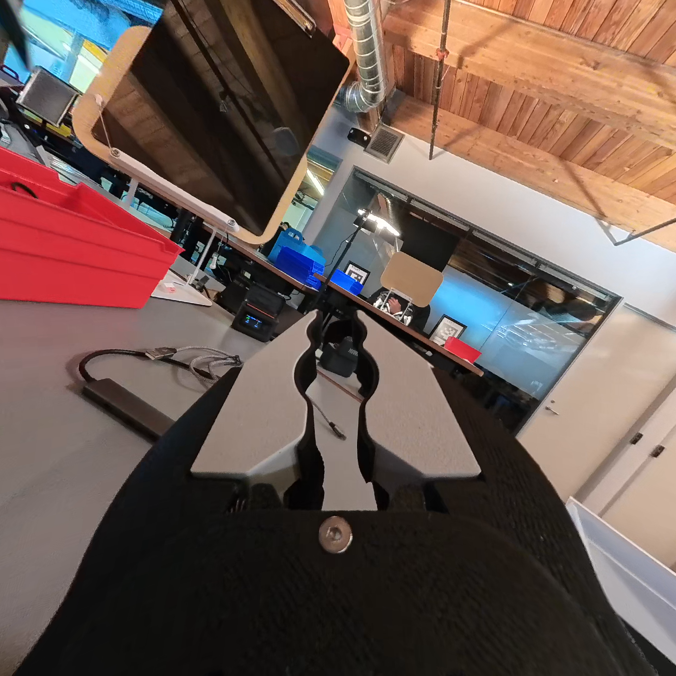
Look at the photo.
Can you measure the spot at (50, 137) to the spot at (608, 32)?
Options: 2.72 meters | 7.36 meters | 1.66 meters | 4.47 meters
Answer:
4.47 meters
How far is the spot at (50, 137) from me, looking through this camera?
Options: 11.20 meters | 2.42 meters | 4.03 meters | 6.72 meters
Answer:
2.42 meters
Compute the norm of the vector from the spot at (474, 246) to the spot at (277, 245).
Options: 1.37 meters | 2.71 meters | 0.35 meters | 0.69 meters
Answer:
2.71 meters
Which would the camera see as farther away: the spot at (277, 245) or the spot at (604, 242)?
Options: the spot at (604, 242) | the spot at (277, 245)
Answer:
the spot at (604, 242)
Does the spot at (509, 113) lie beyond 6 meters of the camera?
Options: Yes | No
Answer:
No
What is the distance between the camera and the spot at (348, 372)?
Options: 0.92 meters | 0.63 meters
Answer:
0.63 meters
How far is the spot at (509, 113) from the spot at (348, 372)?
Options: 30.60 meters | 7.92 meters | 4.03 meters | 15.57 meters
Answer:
4.03 meters
